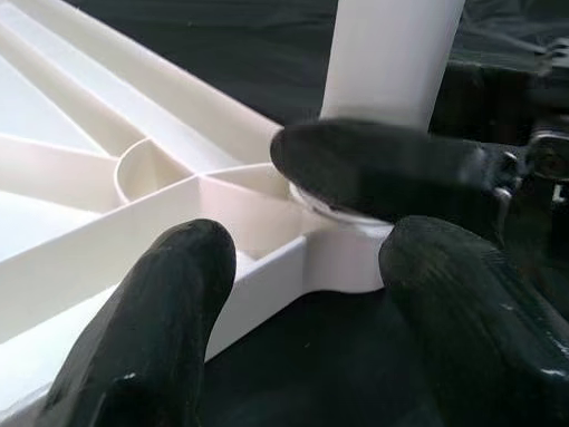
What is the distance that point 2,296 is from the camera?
12.2cm

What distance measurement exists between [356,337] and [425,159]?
7.7 centimetres

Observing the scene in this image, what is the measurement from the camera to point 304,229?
0.142m

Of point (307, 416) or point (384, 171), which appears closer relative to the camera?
point (384, 171)

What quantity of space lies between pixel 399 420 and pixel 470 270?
0.278 ft

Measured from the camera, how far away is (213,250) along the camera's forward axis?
9.2 centimetres

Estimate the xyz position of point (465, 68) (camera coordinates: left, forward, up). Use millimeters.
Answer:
(-52, 131, 42)

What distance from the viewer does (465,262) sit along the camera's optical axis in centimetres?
7.2

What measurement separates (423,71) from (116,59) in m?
0.211

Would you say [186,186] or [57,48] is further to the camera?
[57,48]

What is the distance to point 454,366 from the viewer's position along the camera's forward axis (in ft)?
0.231

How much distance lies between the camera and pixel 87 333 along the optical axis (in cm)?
6.4

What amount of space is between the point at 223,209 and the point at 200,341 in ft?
0.276

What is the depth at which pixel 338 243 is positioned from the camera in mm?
137

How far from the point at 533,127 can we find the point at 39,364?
5.62 inches

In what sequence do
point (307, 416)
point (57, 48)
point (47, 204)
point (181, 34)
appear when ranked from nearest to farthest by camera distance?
point (307, 416), point (47, 204), point (57, 48), point (181, 34)

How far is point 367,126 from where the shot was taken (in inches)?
4.40

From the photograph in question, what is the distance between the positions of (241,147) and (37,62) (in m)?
0.151

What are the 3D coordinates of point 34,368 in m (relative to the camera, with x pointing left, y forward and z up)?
(0.071, 0.125, -0.044)

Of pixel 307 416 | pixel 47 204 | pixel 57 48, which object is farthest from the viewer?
pixel 57 48

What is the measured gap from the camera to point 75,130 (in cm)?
23.3

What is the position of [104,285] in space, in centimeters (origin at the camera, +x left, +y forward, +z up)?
(5.8, 14.4, -2.4)

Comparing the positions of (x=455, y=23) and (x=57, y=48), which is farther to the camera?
(x=57, y=48)
